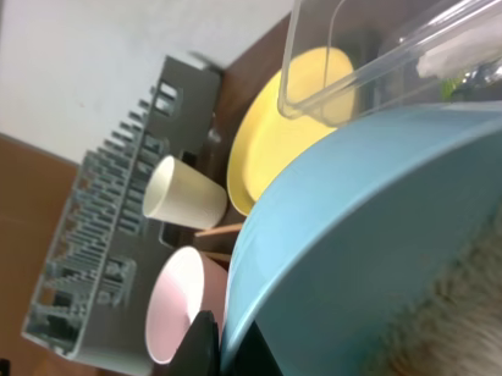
How long is the cup at pixel (186, 200) at its longest point? I need it in inches. A rough figure will do.
4 inches or so.
What's the distance to the cup at pixel (186, 200) from the camera position? I need it in inches. A rough figure will do.
Close to 18 inches.
Can the hand, opened 3 inches, get around the cup at pixel (186, 200)?
yes
